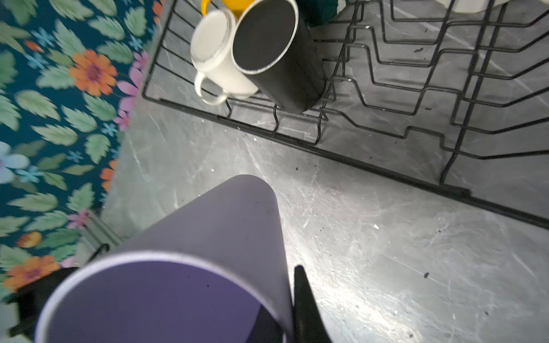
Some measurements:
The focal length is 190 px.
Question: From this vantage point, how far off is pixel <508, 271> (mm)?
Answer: Around 177 mm.

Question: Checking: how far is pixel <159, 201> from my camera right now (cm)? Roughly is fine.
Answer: Around 42 cm.

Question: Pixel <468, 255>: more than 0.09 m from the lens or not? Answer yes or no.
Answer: Yes.

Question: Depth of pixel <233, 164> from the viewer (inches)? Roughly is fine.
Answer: Around 13 in.

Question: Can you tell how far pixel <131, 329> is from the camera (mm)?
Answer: Around 86 mm.

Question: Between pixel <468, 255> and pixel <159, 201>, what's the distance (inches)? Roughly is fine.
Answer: Around 20 in.

